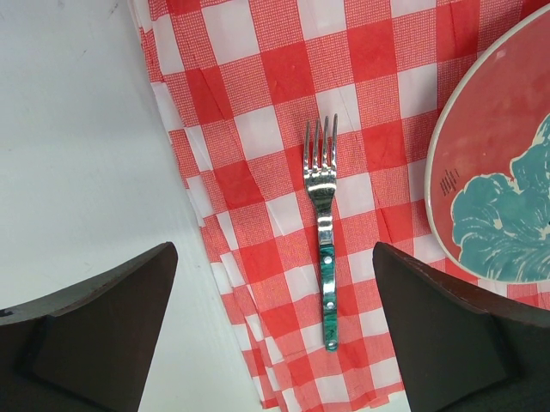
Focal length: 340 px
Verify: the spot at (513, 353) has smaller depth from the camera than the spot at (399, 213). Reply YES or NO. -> YES.
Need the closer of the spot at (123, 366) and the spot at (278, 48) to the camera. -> The spot at (123, 366).
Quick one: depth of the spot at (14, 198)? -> About 22.9 centimetres.
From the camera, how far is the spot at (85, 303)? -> About 8.2 centimetres.
